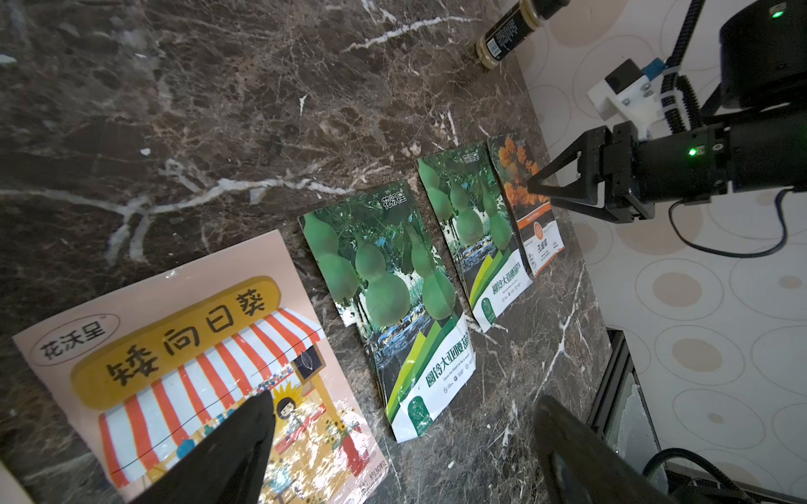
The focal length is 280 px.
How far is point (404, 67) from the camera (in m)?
0.285
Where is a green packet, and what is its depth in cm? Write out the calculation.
Pixel: (379, 263)
Endpoints: (351, 197), (444, 408)
Size in the image = √((444 - 351)² + (408 - 197)²) = 231 px
Actual size ≈ 17.4 cm
Depth = focal length · actual size / size in the image = 280 · 17.4 / 231 = 21.1 cm
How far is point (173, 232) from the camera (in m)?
0.150
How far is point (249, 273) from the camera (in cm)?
16.4
